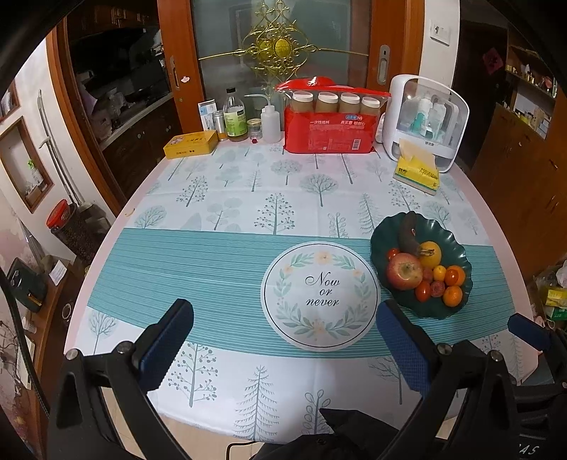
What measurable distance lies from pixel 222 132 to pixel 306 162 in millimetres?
346

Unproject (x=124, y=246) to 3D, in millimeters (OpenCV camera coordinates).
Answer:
(-381, 15, 427)

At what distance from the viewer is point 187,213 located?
0.483 meters

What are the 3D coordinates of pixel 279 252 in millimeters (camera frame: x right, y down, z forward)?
(-6, 22, 408)

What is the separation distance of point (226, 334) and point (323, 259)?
8.40 inches

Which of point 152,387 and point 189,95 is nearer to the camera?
point 152,387

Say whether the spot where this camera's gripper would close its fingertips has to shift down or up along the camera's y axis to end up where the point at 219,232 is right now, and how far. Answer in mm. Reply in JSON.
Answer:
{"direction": "up", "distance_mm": 50}

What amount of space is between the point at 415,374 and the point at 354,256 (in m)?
0.342

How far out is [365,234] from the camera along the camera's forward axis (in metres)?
0.427

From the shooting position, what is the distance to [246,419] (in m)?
0.226

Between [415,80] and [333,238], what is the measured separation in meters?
0.566

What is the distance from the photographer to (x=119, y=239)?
1.449ft

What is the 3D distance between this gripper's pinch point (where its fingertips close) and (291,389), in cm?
21.7

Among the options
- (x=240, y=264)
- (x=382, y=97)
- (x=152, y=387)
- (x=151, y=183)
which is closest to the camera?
(x=152, y=387)

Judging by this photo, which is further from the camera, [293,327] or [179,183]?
[179,183]

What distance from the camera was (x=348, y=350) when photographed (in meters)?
0.288

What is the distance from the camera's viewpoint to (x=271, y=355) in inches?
11.40

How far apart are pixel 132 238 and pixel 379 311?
539mm

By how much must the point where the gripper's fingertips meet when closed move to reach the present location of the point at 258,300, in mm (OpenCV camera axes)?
(-38, 64, 217)

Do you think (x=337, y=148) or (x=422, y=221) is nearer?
(x=422, y=221)

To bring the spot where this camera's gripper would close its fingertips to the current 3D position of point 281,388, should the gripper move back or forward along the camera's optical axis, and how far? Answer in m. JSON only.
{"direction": "forward", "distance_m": 0.127}

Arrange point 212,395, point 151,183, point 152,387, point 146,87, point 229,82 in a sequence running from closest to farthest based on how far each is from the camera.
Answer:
point 152,387, point 212,395, point 151,183, point 229,82, point 146,87

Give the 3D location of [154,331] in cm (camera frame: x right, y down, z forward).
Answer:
(-5.5, 3.9, 7.6)

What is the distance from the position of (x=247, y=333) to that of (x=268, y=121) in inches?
24.10

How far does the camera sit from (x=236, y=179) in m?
0.559

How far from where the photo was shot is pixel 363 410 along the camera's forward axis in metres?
0.225

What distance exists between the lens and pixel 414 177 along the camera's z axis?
1.657 feet
